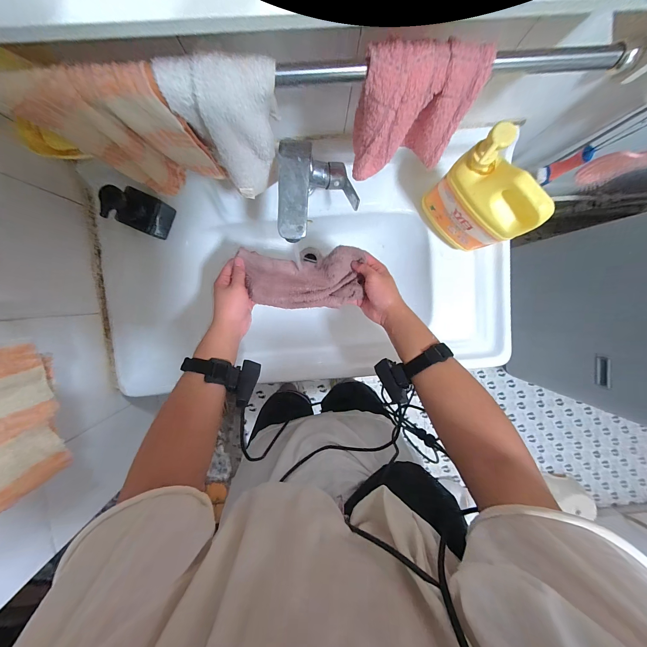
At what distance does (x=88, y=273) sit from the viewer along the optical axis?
0.51 meters

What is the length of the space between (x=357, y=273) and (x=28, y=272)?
0.50 metres

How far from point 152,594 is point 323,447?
12.16 inches

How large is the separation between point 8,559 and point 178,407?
0.27 m

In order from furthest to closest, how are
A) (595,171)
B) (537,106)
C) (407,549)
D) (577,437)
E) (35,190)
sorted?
(577,437) → (595,171) → (537,106) → (35,190) → (407,549)

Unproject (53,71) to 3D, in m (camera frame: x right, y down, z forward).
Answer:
(-0.229, -0.214, 0.235)

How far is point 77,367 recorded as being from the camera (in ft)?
1.56

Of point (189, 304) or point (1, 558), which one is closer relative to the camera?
point (1, 558)

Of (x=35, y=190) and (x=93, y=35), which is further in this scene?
(x=35, y=190)

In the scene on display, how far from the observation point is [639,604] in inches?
7.03

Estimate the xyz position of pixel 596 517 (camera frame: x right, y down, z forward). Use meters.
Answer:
(1.184, 0.842, 1.202)

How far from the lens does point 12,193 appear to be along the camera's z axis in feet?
1.24

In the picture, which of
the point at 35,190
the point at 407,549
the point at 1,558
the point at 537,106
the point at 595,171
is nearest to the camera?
the point at 407,549

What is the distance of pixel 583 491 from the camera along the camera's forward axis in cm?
126.2

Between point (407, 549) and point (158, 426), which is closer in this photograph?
point (407, 549)

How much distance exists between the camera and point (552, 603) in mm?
176

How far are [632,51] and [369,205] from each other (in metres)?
0.36

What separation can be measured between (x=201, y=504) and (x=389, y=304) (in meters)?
0.36

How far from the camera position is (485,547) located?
0.786 feet

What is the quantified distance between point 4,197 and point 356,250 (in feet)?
1.63

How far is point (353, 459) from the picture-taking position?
457mm

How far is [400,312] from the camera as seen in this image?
0.44 meters

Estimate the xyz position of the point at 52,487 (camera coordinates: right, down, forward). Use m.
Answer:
(-0.390, 0.237, 0.399)
